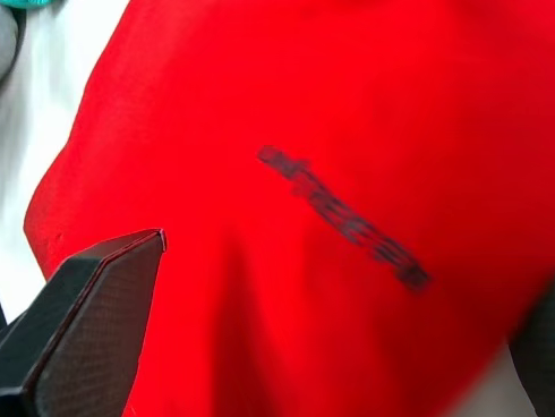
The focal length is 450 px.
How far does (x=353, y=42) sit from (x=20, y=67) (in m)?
0.34

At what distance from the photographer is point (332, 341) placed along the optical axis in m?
0.10

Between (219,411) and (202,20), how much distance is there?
137 mm

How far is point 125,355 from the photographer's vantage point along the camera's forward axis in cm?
8.1

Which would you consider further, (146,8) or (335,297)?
(146,8)

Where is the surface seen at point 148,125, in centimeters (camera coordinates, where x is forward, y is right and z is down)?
(18.0, -5.1, -3.4)

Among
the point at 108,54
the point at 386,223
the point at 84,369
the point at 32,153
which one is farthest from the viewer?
the point at 32,153

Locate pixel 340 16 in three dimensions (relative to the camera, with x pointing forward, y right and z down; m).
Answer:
(0.120, 0.017, -0.053)

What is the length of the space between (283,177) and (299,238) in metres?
0.02

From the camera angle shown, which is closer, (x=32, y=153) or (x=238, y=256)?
(x=238, y=256)

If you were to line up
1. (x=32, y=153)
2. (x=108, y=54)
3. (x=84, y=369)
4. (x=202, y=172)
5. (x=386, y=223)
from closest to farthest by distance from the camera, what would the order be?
(x=84, y=369), (x=386, y=223), (x=202, y=172), (x=108, y=54), (x=32, y=153)

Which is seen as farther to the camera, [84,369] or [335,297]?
[335,297]

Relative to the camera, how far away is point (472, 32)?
0.09 meters

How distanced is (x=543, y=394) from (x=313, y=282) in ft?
0.17

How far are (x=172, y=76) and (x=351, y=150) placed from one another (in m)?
0.10

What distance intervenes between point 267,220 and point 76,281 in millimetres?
60

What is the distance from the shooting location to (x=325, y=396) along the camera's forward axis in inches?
4.04

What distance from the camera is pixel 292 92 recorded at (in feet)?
0.42

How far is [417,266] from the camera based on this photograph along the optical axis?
92mm

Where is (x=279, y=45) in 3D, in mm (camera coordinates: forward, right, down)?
(136, 0, -50)

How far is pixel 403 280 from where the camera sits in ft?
0.31

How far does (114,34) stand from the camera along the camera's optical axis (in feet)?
0.68

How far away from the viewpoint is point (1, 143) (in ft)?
1.16
